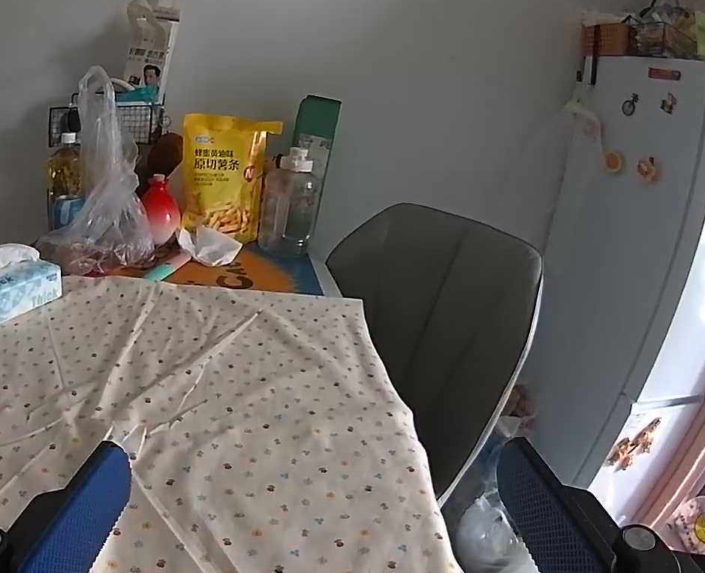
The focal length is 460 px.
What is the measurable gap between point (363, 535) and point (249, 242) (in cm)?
77.8

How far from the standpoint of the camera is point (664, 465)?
115.8 centimetres

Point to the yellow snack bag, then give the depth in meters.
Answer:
(226, 176), 0.921 meters

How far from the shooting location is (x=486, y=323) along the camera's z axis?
851mm

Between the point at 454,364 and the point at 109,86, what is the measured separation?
0.83m

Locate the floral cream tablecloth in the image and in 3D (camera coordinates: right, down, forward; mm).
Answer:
(177,435), at (-168, 143, 407)

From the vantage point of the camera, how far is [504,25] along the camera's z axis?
1102mm

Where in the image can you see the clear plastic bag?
(106,194)

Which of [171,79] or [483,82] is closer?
[171,79]

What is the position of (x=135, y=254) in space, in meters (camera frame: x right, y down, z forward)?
(-0.383, -0.060, 0.756)

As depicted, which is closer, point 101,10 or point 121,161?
point 121,161

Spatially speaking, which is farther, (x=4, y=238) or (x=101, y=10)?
(x=4, y=238)

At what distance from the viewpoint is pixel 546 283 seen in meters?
1.34

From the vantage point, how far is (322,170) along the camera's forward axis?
109.1 centimetres

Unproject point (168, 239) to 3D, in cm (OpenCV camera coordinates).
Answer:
(-36.6, -9.7, 87.3)

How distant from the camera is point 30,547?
0.06 meters

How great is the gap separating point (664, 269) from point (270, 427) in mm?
966

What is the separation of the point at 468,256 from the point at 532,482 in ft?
2.86

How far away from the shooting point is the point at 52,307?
57.7 centimetres

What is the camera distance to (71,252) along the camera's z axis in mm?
679
